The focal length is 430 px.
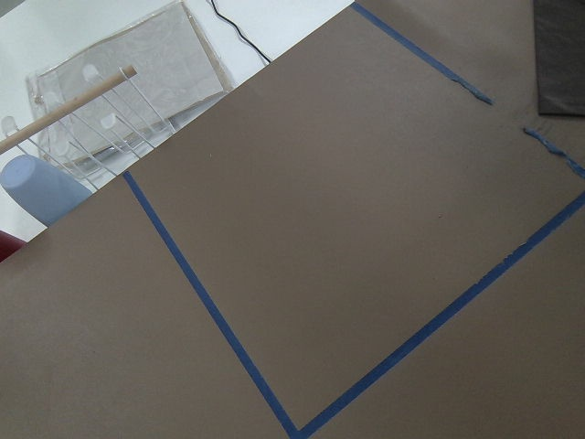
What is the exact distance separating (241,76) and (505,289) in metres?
0.539

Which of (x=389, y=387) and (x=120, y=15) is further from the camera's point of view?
(x=120, y=15)

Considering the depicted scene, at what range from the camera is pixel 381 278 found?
0.452 meters

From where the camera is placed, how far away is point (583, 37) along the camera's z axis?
514 millimetres

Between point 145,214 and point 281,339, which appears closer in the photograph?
point 281,339

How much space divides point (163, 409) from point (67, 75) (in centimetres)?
66.8

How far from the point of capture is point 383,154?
509mm

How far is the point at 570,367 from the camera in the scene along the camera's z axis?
0.386 meters

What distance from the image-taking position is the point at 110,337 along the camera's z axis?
1.609 feet

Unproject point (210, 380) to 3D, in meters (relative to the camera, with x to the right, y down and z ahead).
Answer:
(-0.086, 0.167, 0.447)

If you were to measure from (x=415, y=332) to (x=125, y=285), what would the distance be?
337mm

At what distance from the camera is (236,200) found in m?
0.527

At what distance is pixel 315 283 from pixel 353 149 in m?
0.173

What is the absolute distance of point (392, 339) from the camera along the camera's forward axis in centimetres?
42.6

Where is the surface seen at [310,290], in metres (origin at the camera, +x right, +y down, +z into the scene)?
(0.019, 0.074, 0.463)

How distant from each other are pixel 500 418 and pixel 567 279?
0.149m

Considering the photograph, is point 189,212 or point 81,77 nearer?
point 189,212

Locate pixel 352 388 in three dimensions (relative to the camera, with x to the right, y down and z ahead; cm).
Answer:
(5.8, 16.3, 41.6)

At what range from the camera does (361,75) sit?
56.0 centimetres

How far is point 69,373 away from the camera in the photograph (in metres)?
0.483

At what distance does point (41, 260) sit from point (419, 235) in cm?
47.3

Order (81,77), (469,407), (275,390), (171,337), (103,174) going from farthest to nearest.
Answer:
1. (81,77)
2. (103,174)
3. (171,337)
4. (275,390)
5. (469,407)

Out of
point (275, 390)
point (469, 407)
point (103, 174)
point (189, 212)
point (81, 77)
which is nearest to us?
point (469, 407)
